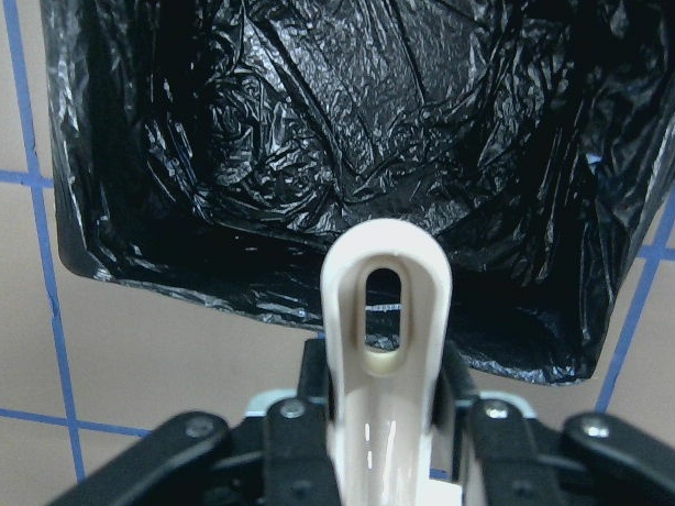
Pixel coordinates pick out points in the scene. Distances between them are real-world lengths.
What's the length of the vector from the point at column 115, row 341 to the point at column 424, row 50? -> 35 cm.
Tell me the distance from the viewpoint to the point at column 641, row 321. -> 39 cm.
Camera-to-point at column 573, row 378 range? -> 29 cm.
